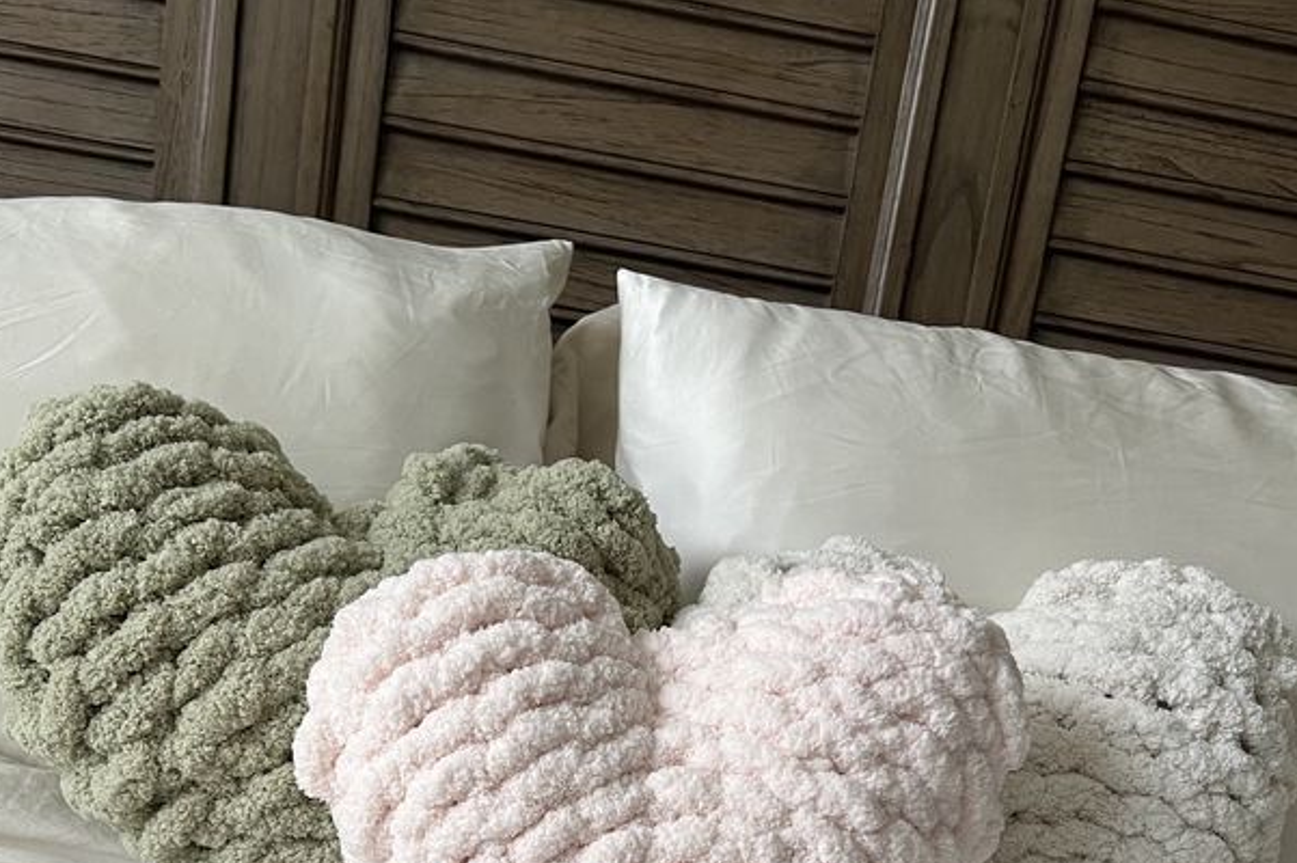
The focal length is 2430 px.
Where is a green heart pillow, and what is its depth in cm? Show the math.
Location: (229, 628)
Endpoints: (3, 687), (657, 531)
Span in the image = √((657 - 3)² + (687 - 531)²) = 672 px
Actual span ≈ 37.4 cm
Depth = focal length · actual span / span in the image = 2430 · 37.4 / 672 = 135.2 cm
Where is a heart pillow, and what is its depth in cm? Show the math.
Location: (659, 818)
Endpoints: (303, 786), (995, 818)
Span in the image = √((995 - 303)² + (818 - 786)²) = 693 px
Actual span ≈ 35.6 cm
Depth = focal length · actual span / span in the image = 2430 · 35.6 / 693 = 124.8 cm
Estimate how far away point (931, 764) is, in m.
1.266
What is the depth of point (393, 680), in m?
1.234
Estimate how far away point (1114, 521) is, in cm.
160.5
